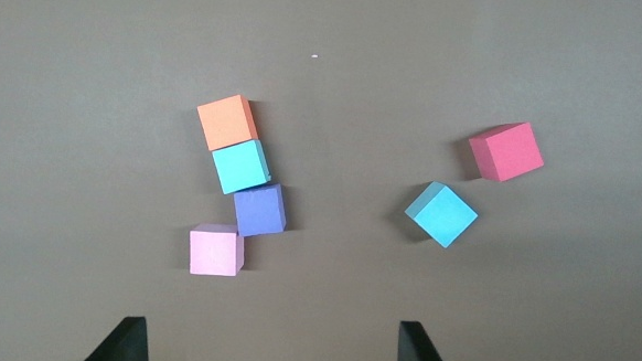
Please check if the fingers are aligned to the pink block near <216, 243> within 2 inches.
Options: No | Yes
No
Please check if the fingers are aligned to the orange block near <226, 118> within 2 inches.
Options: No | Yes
No
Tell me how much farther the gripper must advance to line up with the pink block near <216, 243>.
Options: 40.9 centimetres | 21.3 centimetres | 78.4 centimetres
40.9 centimetres
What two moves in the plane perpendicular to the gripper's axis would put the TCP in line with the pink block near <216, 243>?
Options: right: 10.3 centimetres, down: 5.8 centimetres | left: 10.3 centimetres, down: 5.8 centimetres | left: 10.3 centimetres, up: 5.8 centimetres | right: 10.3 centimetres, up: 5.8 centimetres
left: 10.3 centimetres, down: 5.8 centimetres
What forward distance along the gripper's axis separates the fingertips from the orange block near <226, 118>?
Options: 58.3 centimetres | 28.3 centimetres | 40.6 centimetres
40.6 centimetres
